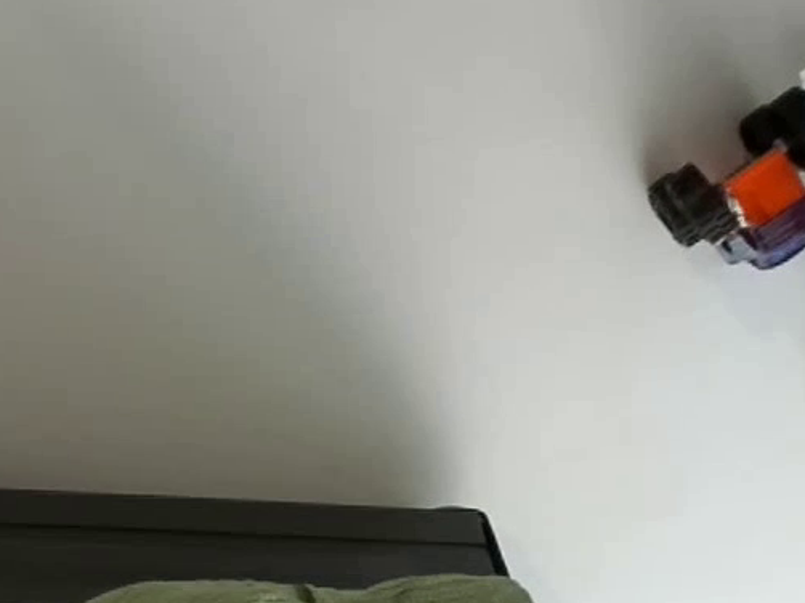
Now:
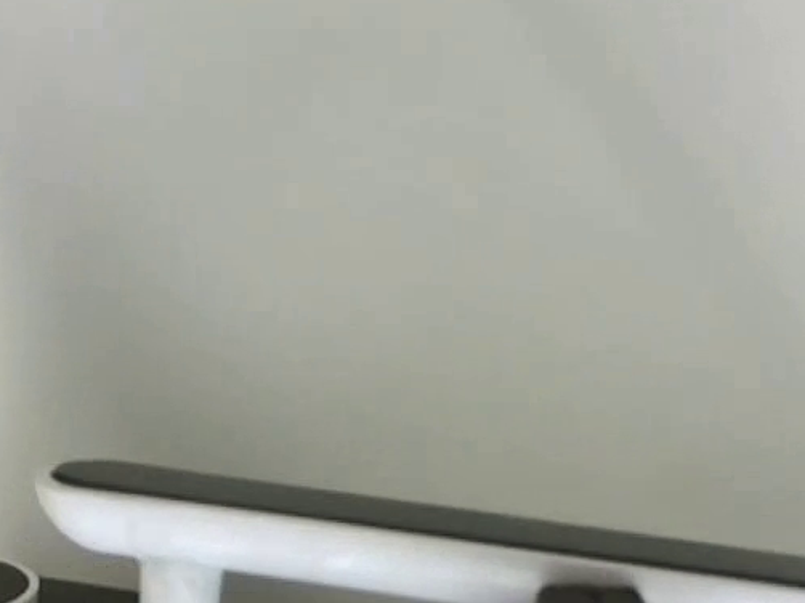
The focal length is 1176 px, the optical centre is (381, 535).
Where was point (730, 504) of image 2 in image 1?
[206, 355]
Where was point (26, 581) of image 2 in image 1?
out of view
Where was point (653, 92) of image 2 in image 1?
[95, 28]
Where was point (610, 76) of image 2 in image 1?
[58, 14]
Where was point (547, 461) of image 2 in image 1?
[58, 331]
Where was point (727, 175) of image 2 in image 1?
[164, 96]
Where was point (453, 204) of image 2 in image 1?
out of view
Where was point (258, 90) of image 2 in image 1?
out of view
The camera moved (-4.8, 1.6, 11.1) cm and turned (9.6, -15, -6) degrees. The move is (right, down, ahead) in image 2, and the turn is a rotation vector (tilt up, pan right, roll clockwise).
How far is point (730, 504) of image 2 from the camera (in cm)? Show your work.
In image 1: (206, 355)
Lens distortion: small
With the camera's turn undone = (206, 355) rotated by (-9.6, 15, 6) degrees = (525, 554)
Shift in x = 525 − 730 = -205 px
Pixels from centre = 525 − 381 = 144 px
Depth = (focal length × move right − pixels from centre × move ahead) / shift = (1176 × (-4.8) − 144 × 11.1) / (-205) = (-5644.8 − 1598.4) / (-205) = -7243.2 / (-205) = 35.3 cm
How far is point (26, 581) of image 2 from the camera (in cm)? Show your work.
In image 1: out of view, so can't triangulate
Depth by eye ≈ 33.6 cm
